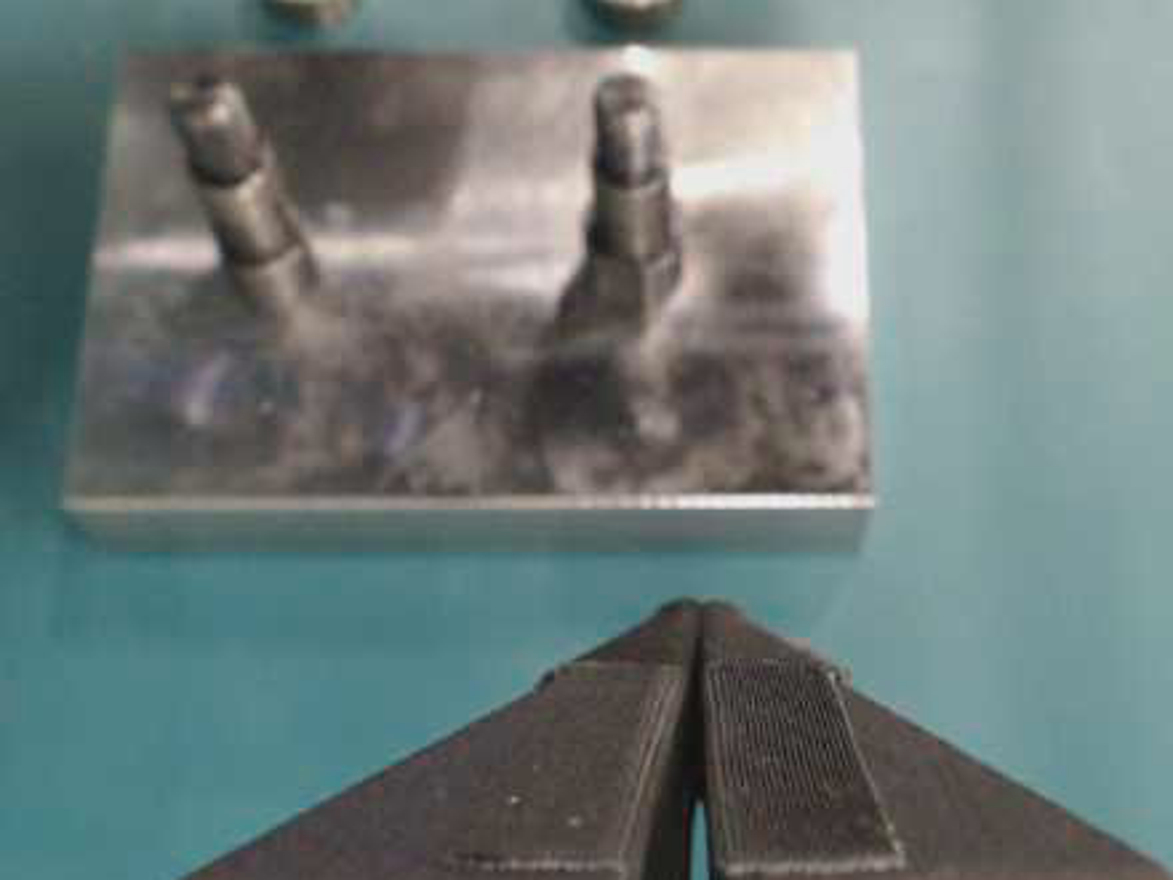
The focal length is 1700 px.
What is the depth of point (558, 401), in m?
0.311
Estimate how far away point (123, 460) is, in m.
0.306
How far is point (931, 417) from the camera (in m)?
0.335
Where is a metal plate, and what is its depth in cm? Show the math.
Position in the image: (427, 406)
Opposite edges: (92, 301), (865, 293)
Apparent span = sqrt((865 - 92)^2 + (301 - 293)^2) = 773 px
Real span: about 14.5 cm
Distance from the camera = focal length * real span / apparent span = 1700 * 14.5 / 773 = 31.9 cm
